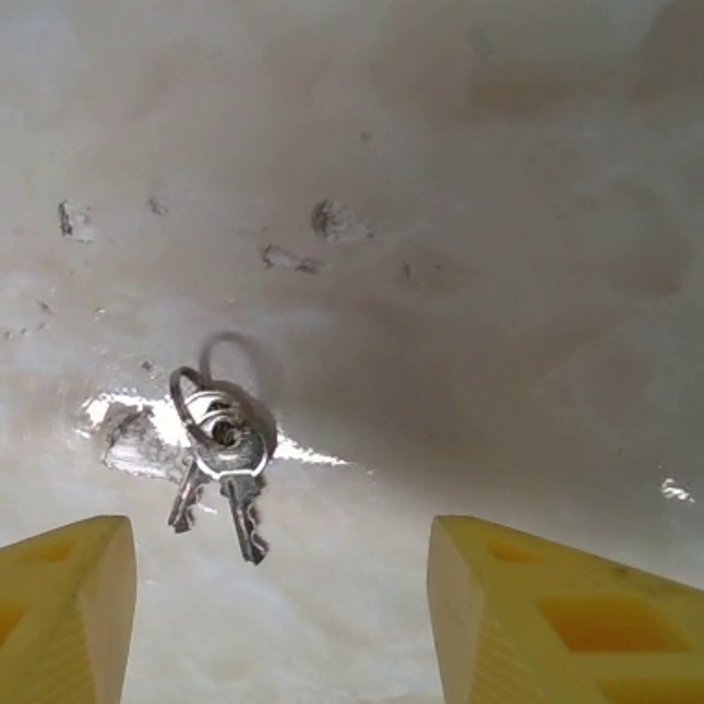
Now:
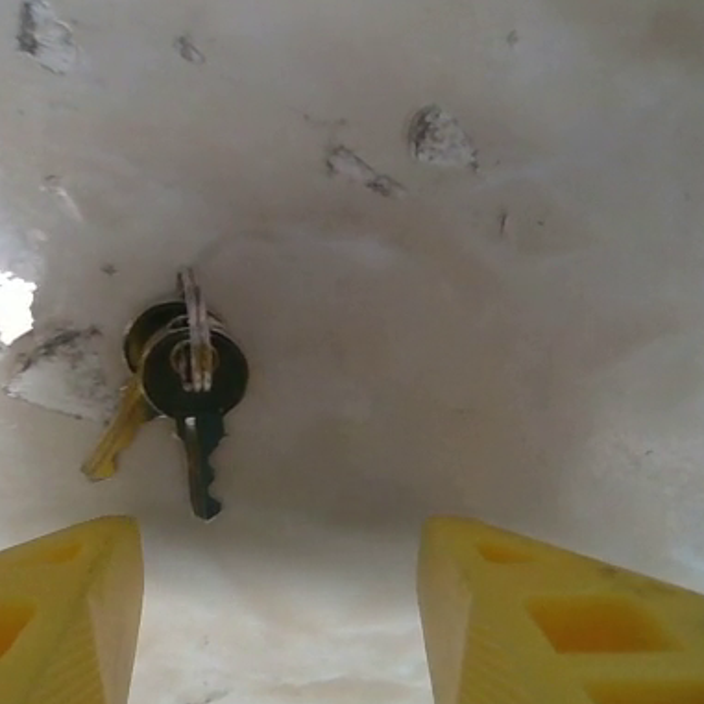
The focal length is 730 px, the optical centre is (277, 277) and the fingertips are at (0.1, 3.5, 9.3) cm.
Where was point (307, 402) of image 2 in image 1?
[309, 446]
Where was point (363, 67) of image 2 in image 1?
[268, 187]
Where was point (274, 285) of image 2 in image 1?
[255, 357]
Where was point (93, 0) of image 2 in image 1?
[95, 192]
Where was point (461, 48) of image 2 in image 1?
[331, 155]
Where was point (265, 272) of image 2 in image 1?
[246, 348]
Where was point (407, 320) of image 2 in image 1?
[360, 365]
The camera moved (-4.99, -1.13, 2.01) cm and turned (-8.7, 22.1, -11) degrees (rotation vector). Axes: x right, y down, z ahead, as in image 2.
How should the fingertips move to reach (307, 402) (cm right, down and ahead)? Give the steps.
In image 1: (309, 446)
Lens distortion: small
With the camera's turn undone = (309, 446) rotated by (8.7, -22.1, 11) degrees = (-3, 314)
Disparity in x = -3 - 307 = -310 px
Pixels from centre = -3 - 277 = -280 px
Depth = (focal length * move right - pixels from centre * move ahead) / disparity = (730 * (-4.99) - (-280) * 2.01) / (-310) = (-3642.7 - (-562.8)) / (-310) = -3079.9 / (-310) = 9.9 cm
Right of the camera = (x - centre x) * depth / focal length = (307 - 277) * 9.9 / 730 = 0.4 cm
Down from the camera = (y - centre y) * depth / focal length = (402 - 277) * 9.9 / 730 = 1.7 cm
From the fingertips = (right, down, depth) - fingertips = (0.4, 1.7, 9.9) - (0.1, 3.5, 9.3) = (0.3, -1.8, 0.6) cm
Would closing now pinch that exact spot? maybe
